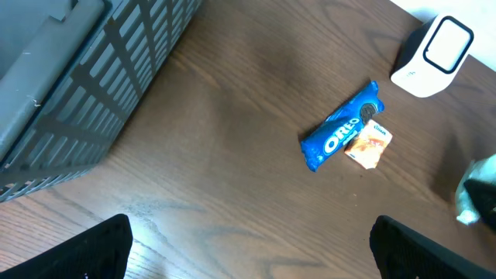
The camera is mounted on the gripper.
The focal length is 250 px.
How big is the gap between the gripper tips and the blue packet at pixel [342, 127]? approximately 13.9in
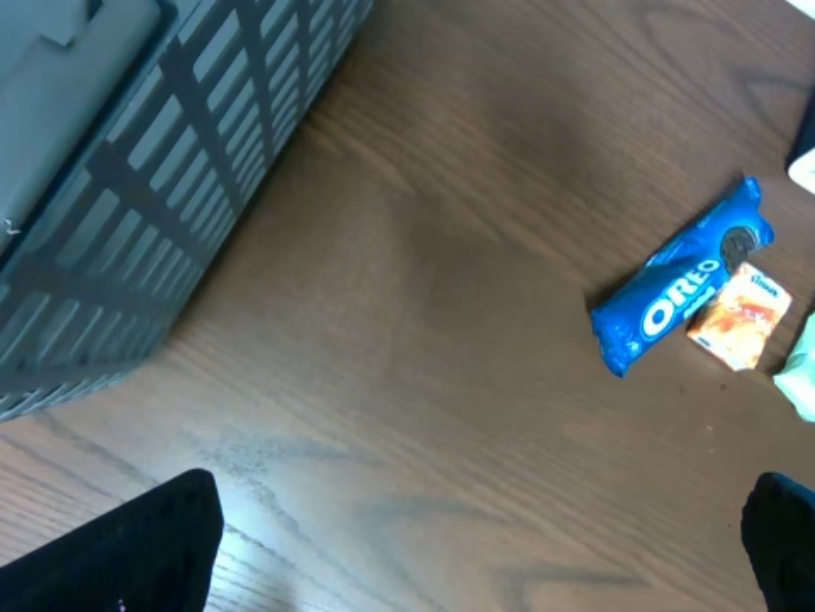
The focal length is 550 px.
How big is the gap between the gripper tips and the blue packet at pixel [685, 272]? approximately 14.1in
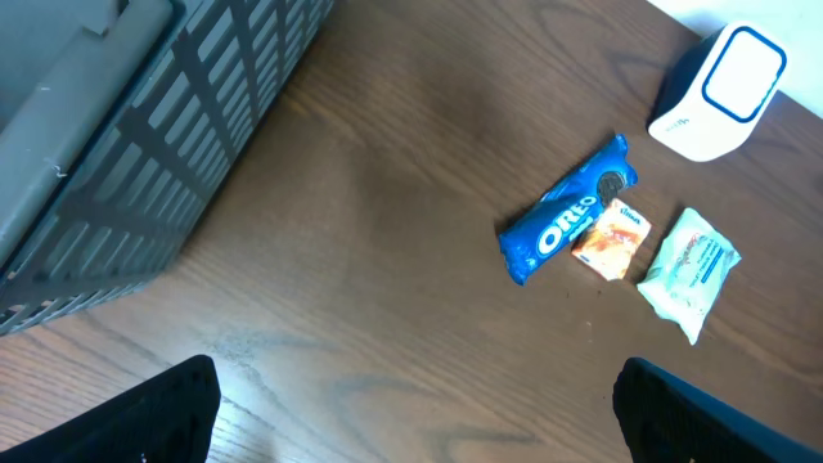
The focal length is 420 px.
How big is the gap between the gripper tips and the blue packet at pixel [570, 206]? approximately 14.1in
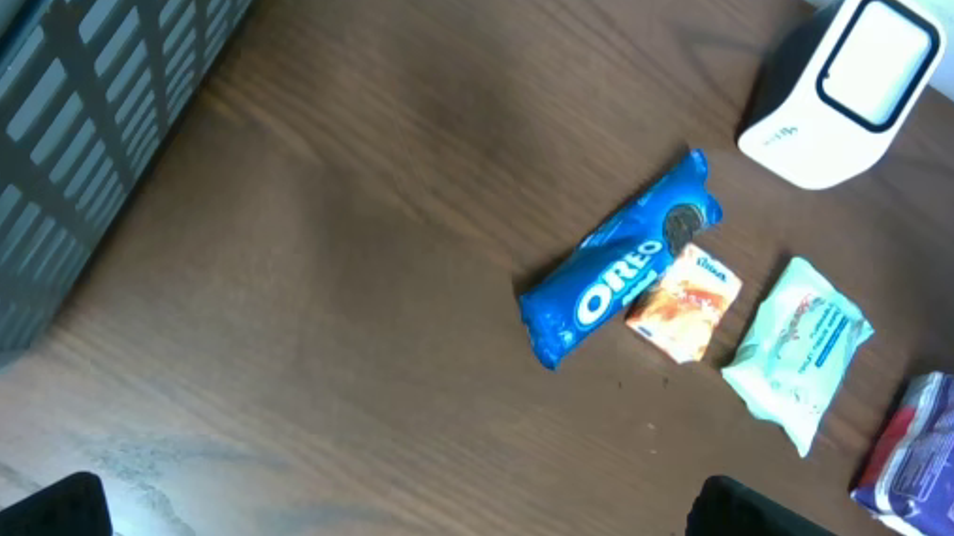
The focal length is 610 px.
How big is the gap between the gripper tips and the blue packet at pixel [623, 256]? approximately 14.1in
